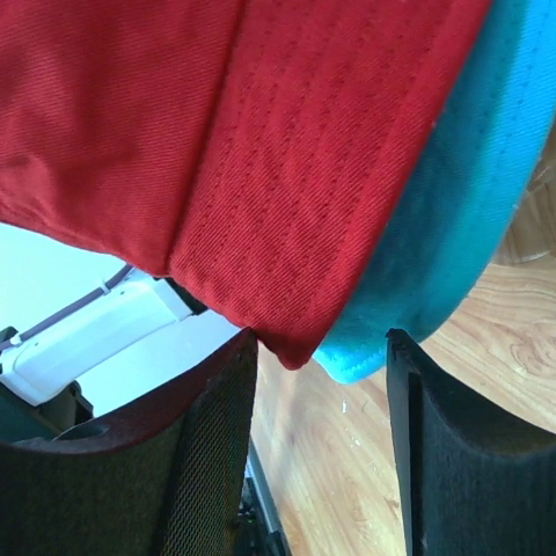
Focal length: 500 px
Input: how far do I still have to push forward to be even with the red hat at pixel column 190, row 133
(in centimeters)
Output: About 2.0 centimeters
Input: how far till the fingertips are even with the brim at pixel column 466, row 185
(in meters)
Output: About 0.005 meters
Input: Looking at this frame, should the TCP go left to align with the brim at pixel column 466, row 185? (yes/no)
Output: No
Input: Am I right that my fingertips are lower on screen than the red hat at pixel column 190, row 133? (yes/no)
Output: Yes
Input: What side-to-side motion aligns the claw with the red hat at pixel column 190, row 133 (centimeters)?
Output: Left: 3.1 centimeters
